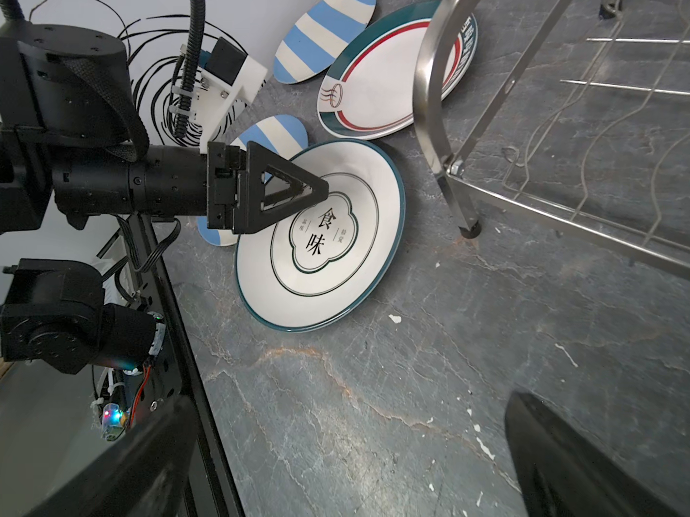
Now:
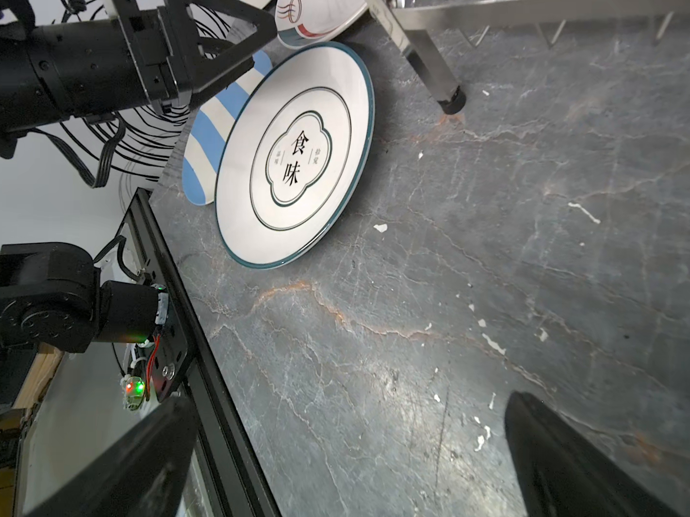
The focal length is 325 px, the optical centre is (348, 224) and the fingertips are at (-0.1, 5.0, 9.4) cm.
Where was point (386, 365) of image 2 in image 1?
[388, 447]
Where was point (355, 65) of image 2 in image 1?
[390, 170]
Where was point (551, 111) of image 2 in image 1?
[548, 264]
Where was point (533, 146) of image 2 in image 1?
[531, 287]
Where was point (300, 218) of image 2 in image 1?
[319, 288]
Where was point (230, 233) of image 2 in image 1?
[248, 284]
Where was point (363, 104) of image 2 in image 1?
[394, 207]
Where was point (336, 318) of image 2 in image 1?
[343, 392]
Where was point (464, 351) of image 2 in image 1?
[459, 449]
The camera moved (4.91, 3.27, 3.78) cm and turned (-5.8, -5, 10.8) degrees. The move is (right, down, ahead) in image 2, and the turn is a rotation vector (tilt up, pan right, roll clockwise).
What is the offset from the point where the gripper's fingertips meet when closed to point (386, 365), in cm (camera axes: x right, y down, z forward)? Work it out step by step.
Same point in image 1: (388, 447)
Lens distortion: small
Corrected for the turn = (388, 447) rotated by (5.8, 5, -10.8) degrees = (450, 392)
Disparity in x = 450 - 386 = 64 px
Pixels from centre = 450 - 348 = 102 px
Depth = (focal length * move right - pixels from centre * move ahead) / disparity = (325 * 4.91 - 102 * 3.78) / 64 = (1595.75 - 385.56) / 64 = 1210.19 / 64 = 18.9 cm
Right of the camera ~ 2.2 cm
Down from the camera ~ 7.7 cm
Offset = (right, down, depth) - fingertips = (2.2, 7.7, 18.9) - (-0.1, 5.0, 9.4) = (2.3, 2.7, 9.5) cm
Would closing now pinch that exact spot? no
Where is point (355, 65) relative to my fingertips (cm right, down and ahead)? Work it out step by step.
Same point in image 1: (390, 170)
Lens distortion: small, but non-square pixels can throw off triangulation
Depth ~ 26.1 cm
Right of the camera ~ 0.5 cm
Down from the camera ~ -12.1 cm
Offset = (right, down, depth) - fingertips = (0.5, -12.1, 26.1) - (-0.1, 5.0, 9.4) = (0.6, -17.1, 16.7) cm
Would closing now pinch that exact spot? no
